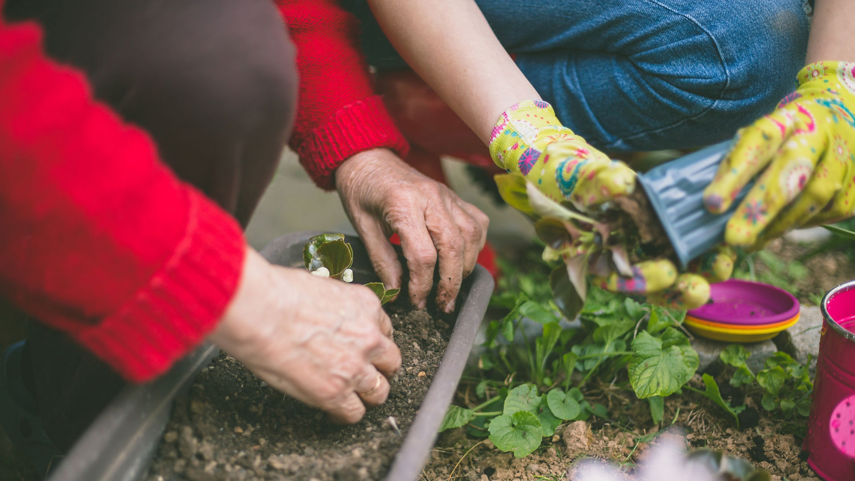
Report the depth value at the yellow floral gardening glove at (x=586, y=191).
466 millimeters
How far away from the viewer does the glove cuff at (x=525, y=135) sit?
557 millimeters
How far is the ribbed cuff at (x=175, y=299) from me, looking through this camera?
385 millimeters
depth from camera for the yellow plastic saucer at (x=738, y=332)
714 millimeters
